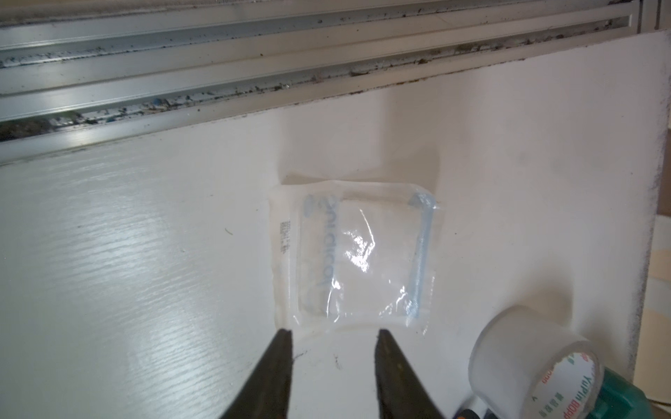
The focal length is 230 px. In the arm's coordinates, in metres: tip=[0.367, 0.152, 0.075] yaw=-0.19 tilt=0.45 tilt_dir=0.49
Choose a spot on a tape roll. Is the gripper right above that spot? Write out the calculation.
Tape roll: pixel (534, 365)
Spot straight below the gripper: (301, 274)
Error right in the picture ~ 0.164 m
Error up in the picture ~ -0.073 m
Picture right, in the arm's axes = (cos(yaw), sin(yaw)) = (cos(-0.19), sin(-0.19)) = (0.982, -0.189)
Picture up, in the arm's axes = (-sin(yaw), cos(yaw)) = (0.189, 0.982)
Move = error right * picture right + error up * picture up = 0.164 * (0.982, -0.189) + (-0.073) * (0.189, 0.982) = (0.147, -0.103) m
New position = tip + move = (0.367, 0.152) + (0.147, -0.103) = (0.514, 0.049) m
Distance to move = sqrt(0.147**2 + (-0.103)**2) = 0.179 m
Lined up (within 0.02 m)? 0.179 >= 0.02, so no
